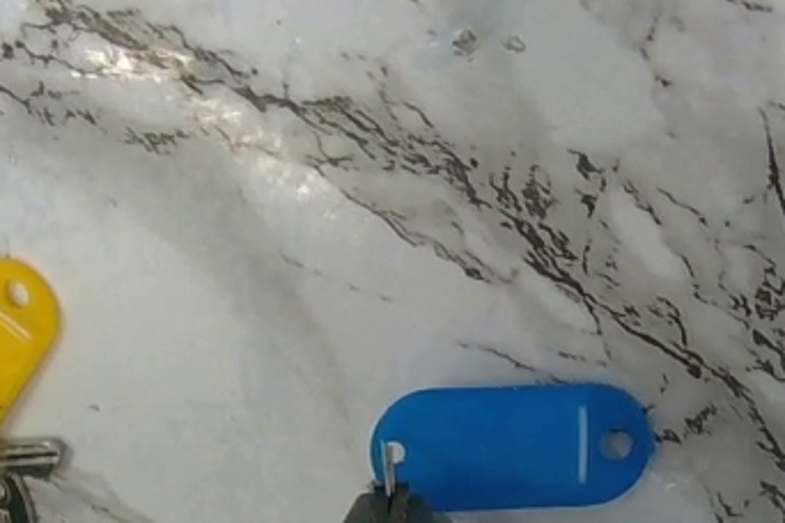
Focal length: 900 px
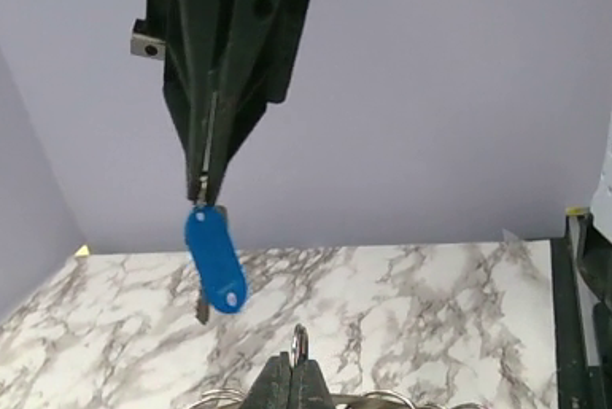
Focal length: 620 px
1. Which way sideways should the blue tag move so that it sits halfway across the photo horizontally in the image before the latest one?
left
